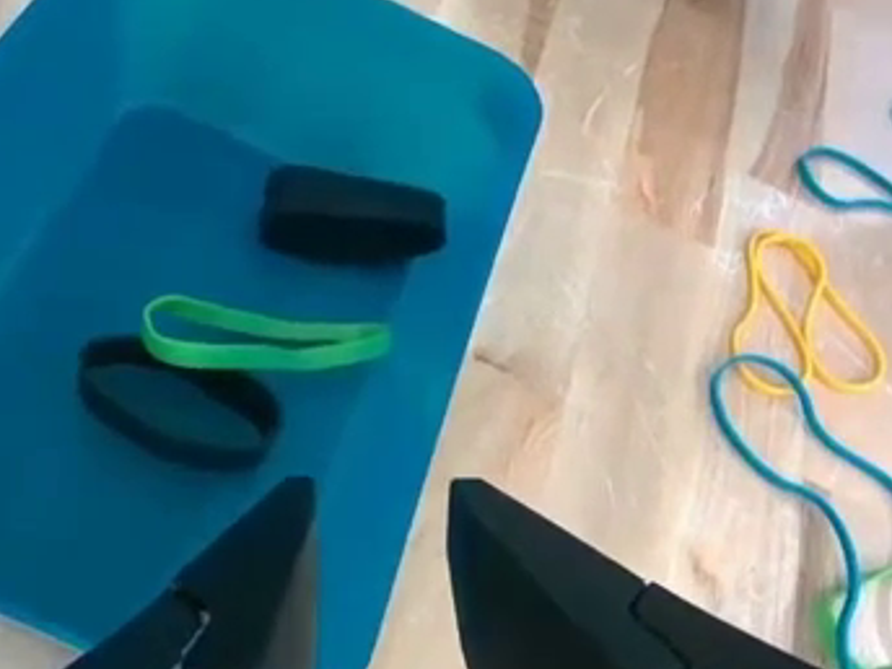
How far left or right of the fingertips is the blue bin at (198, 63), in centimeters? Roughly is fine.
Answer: 5cm to the left
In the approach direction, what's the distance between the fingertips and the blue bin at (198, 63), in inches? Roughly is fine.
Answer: 7in
